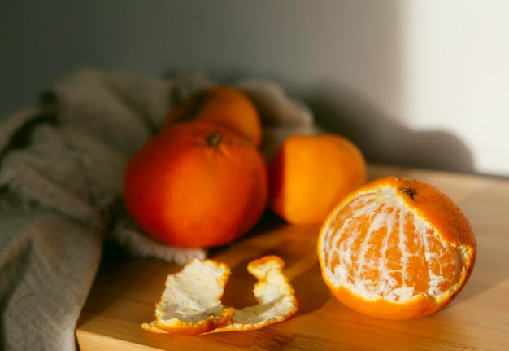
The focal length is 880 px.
(1) Can you tell if the orange peel piece at pixel column 206, row 294 is more than 8 in away from the camera? Answer yes or no.
Solution: Yes
(2) How long would a straight line from the red-orange fruit at pixel column 197, row 185 to the small orange at pixel column 396, row 250 be? I need it in inches.
Solution: 4.3 in
(3) What is the depth value of the red-orange fruit at pixel column 197, row 185? I need it in inches.
Solution: 17.2 in
(4) distance camera the small orange at pixel column 396, row 250
I need it in inches.
Solution: 15.1 in
(5) Is the point at column 202, row 4 further away from the camera than the point at column 179, row 281? Answer yes or no.
Solution: Yes
